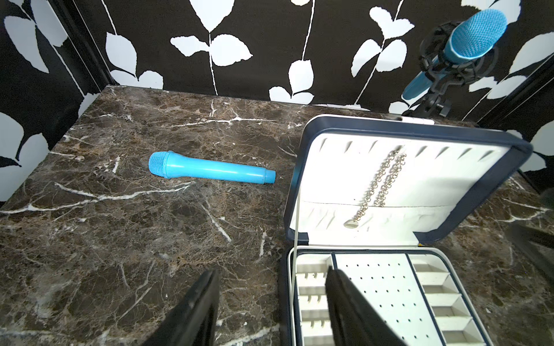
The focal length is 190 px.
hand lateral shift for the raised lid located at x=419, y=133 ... right: 14.3 cm
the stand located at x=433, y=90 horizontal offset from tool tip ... right: 23.9 cm
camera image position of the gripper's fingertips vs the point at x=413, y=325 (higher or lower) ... higher
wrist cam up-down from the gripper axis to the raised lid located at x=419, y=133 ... up: 3.1 cm
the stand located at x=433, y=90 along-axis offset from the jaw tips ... 24.2 cm
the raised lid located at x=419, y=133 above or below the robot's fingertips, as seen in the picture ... above
